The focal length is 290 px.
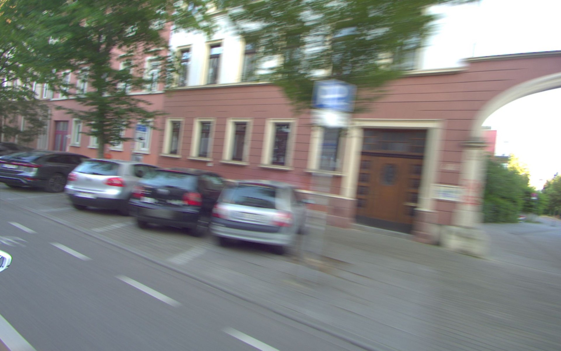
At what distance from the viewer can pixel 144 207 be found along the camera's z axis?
617 centimetres

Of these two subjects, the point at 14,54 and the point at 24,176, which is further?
the point at 24,176

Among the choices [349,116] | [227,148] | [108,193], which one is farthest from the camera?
[227,148]

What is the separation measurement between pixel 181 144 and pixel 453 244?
1235 cm

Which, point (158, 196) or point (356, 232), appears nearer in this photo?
point (158, 196)

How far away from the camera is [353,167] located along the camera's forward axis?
10133 mm

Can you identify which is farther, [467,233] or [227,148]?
[227,148]

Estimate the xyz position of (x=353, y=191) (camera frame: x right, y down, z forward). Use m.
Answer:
(2.57, 0.26, 10.28)

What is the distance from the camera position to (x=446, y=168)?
863 cm

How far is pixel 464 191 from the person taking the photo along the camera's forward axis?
330 inches

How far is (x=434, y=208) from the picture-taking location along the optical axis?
876 cm

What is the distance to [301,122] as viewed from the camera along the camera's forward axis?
11.2 metres

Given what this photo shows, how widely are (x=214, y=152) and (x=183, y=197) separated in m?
7.51

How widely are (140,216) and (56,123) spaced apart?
22.2 m

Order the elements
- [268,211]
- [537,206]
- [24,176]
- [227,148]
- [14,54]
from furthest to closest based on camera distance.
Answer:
[537,206] > [227,148] > [24,176] > [14,54] > [268,211]

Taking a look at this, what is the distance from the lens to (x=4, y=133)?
2707 cm

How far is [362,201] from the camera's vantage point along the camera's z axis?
1013 cm

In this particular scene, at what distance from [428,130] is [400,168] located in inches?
55.3

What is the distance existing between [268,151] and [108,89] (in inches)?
235

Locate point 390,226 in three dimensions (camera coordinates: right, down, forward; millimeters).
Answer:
(3627, 1394, 9603)

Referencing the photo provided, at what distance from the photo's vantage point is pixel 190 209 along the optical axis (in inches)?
242

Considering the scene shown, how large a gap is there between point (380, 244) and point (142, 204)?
6232 millimetres

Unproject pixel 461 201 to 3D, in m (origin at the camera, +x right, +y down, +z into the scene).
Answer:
(5.22, 0.51, 8.39)
